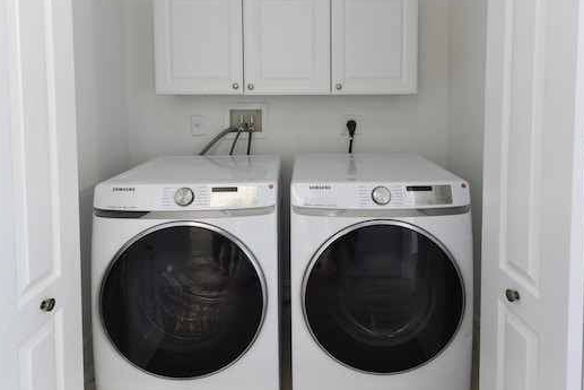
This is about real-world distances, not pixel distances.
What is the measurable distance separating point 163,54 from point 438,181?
50.4 inches

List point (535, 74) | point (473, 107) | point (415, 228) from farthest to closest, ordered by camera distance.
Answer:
point (473, 107), point (415, 228), point (535, 74)

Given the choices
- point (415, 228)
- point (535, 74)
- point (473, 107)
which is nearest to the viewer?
point (535, 74)

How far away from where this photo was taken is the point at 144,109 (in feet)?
8.93

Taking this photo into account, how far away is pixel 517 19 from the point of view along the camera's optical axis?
122 cm

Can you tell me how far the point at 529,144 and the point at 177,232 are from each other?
3.70 ft

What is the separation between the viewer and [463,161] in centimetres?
254

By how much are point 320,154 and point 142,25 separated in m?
1.04

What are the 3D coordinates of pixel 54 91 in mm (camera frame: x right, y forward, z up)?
(-531, 1267, 233)

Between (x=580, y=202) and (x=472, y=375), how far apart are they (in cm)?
153

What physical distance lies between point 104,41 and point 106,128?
0.37 metres

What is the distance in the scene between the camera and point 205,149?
270 cm

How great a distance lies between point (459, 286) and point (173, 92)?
142 centimetres

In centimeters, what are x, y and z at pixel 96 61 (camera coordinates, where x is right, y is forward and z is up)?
(-80, 233, 55)

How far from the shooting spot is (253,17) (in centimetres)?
240

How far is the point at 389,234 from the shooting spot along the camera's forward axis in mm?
1864

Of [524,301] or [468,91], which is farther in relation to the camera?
[468,91]

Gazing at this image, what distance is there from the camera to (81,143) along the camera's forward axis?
7.15ft

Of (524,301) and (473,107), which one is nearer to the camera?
(524,301)

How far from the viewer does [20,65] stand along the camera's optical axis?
1.11 m

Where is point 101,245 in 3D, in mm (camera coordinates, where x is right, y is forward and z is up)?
(-631, 1872, -168)

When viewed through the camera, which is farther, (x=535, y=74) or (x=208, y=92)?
(x=208, y=92)

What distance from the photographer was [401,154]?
2.60 m
